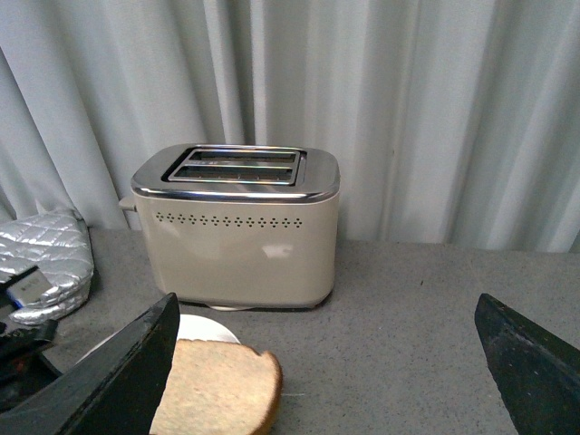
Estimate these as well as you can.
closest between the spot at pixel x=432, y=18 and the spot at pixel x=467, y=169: The spot at pixel x=432, y=18.
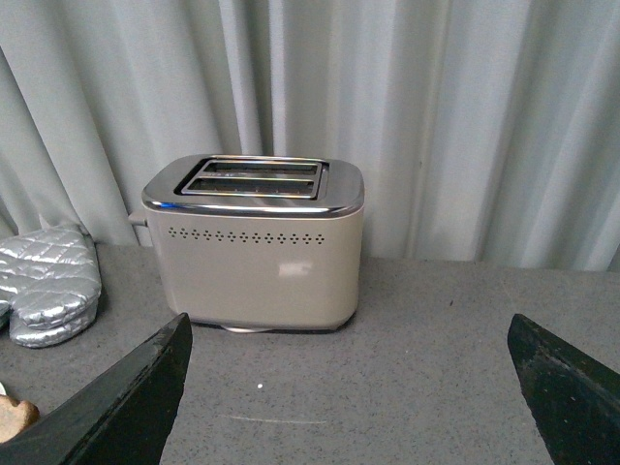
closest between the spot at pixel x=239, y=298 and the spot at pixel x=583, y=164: The spot at pixel x=239, y=298.
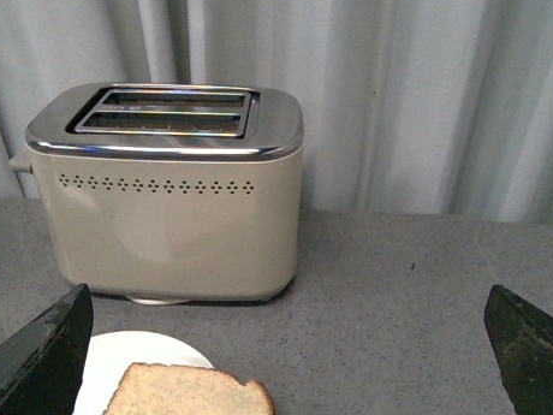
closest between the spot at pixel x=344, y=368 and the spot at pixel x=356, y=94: The spot at pixel x=344, y=368.
